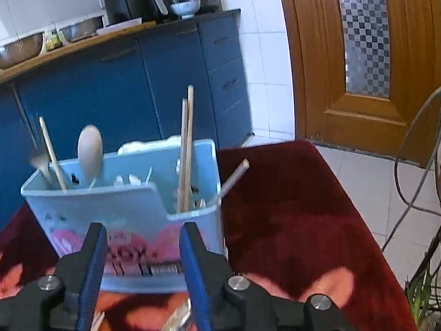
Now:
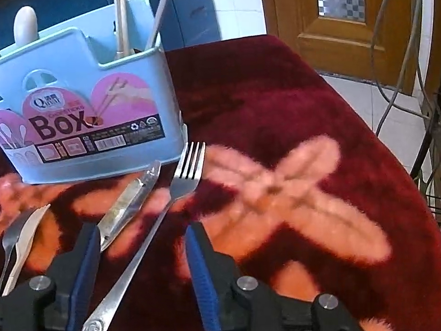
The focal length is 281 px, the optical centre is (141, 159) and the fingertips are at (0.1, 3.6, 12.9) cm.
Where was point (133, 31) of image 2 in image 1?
[195, 172]
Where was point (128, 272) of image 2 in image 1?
out of view
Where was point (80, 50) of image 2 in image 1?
[153, 206]
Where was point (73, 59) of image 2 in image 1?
[145, 211]
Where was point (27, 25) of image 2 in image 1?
[94, 151]
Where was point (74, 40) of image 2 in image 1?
[149, 198]
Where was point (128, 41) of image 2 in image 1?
[190, 183]
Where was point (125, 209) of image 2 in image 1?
[174, 329]
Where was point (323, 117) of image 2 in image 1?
[345, 248]
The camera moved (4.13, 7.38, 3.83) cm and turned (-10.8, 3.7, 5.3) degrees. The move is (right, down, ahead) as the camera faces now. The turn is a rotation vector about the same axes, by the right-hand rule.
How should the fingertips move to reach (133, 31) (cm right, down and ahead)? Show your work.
In image 1: (195, 172)
Lens distortion: too large to triangulate
Depth by eye ≈ 23.8 cm
Right of the camera ≈ -0.7 cm
Down from the camera ≈ -11.7 cm
From the fingertips = (right, down, depth) − fingertips = (-0.7, -11.7, 23.8) − (0.1, 3.6, 12.9) = (-0.8, -15.3, 10.9) cm
Would closing now pinch that exact spot? no
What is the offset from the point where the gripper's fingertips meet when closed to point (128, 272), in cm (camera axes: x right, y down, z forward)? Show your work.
In image 1: out of view, so can't triangulate
Depth by eye ≈ 17.5 cm
Right of the camera ≈ -0.9 cm
Down from the camera ≈ 7.5 cm
From the fingertips = (right, down, depth) − fingertips = (-0.9, 7.5, 17.5) − (0.1, 3.6, 12.9) = (-1.0, 3.9, 4.6) cm
Would closing now pinch that exact spot? no
